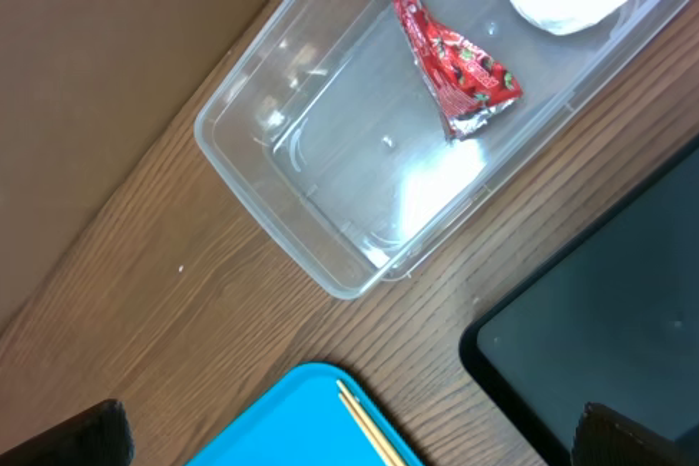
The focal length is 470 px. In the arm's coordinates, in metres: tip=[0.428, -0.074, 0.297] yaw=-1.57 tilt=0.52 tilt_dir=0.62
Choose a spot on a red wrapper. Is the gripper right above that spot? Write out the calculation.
Red wrapper: at (473, 85)
Where the gripper would land: (468, 292)
Gap right in the picture: about 0.005 m
Gap up in the picture: about 0.167 m
Picture right, in the arm's axes = (cos(yaw), sin(yaw)) = (cos(-1.57), sin(-1.57)) = (0.001, -1.000)
Picture up, in the arm's axes = (-sin(yaw), cos(yaw)) = (1.000, 0.001)
Move = gap right * picture right + gap up * picture up = 0.005 * (0.001, -1.000) + 0.167 * (1.000, 0.001) = (0.167, -0.005) m
New position = tip + move = (0.428, -0.074) + (0.167, -0.005) = (0.595, -0.079) m
Distance to move = sqrt(0.167^2 + (-0.005)^2) = 0.167 m
Lined up (within 0.02 m)? 0.167 >= 0.02, so no
